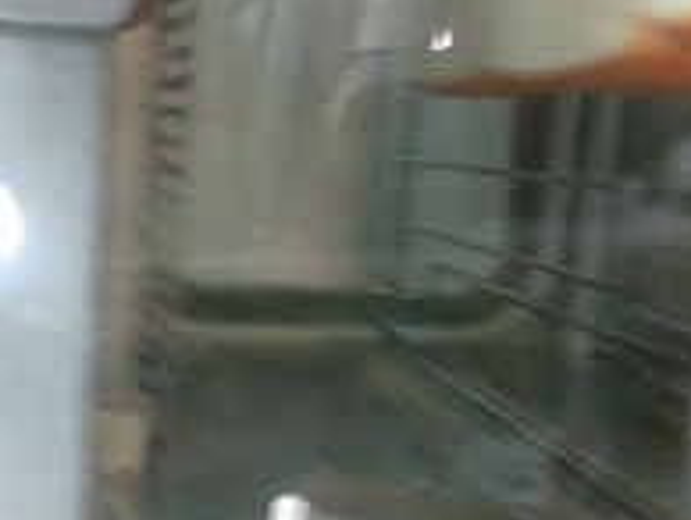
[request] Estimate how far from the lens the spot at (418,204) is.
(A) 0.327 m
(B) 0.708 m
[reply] A
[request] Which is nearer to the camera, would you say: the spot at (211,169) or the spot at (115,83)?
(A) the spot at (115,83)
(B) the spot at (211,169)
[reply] A
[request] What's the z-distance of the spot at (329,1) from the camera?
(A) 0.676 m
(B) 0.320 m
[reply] B
